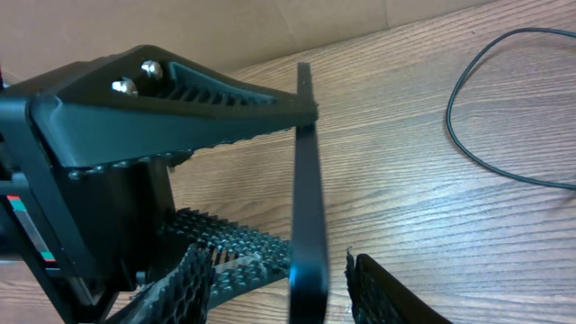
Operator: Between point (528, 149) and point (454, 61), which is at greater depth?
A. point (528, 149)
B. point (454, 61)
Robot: B
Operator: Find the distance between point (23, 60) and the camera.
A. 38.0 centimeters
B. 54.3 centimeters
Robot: B
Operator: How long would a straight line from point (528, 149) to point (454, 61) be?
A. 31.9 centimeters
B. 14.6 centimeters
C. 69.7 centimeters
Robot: B
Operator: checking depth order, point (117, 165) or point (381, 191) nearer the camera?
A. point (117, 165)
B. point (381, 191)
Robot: A
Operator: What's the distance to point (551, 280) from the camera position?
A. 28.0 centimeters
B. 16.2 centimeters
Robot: A
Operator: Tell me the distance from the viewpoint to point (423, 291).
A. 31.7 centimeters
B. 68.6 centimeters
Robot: A
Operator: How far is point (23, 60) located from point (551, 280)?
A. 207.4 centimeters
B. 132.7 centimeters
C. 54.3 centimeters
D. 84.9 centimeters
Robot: D
